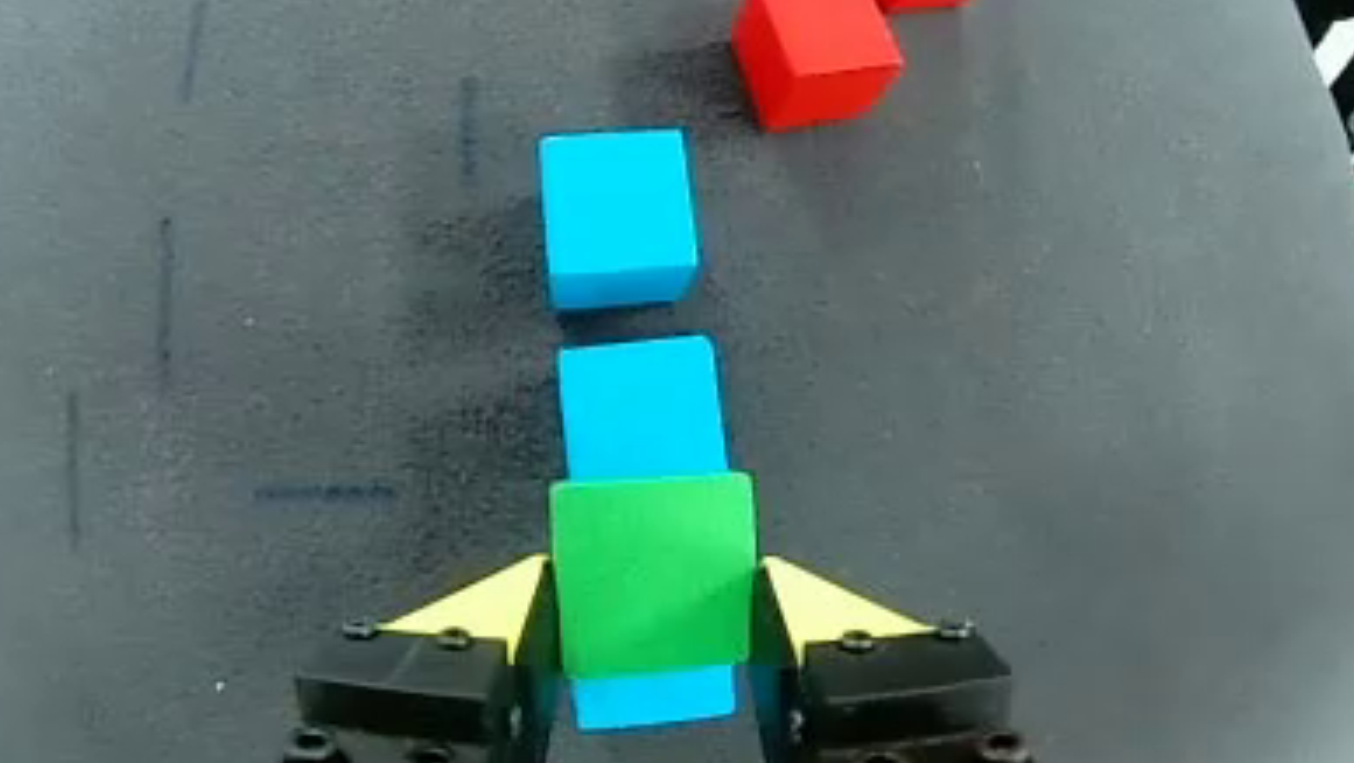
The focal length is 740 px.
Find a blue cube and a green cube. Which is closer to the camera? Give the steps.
Blue cube: at (614, 187), depth ≈ 15.0 cm
Green cube: at (656, 554), depth ≈ 10.3 cm
Compare the depths: 10.3 < 15.0
Closer to the camera: green cube
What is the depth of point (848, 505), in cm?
16.9
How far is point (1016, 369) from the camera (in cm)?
18.3
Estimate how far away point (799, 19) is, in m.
0.166
